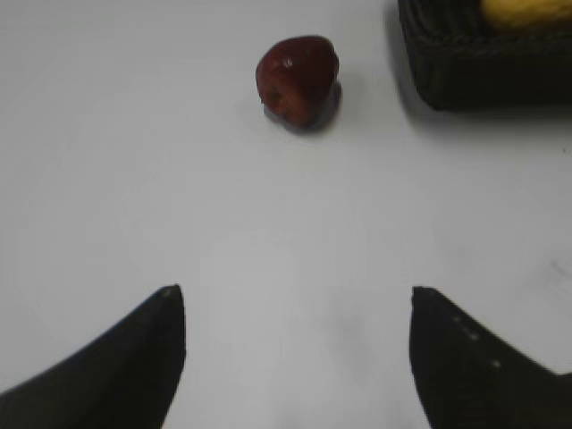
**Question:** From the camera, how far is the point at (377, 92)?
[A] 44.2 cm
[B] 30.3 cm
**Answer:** [A]

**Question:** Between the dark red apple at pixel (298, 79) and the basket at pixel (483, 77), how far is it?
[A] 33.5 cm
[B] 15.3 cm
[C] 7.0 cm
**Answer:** [B]

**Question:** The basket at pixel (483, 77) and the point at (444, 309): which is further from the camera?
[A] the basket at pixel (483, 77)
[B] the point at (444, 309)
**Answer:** [A]

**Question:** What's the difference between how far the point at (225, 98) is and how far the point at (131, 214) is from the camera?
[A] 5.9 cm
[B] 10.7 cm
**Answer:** [A]

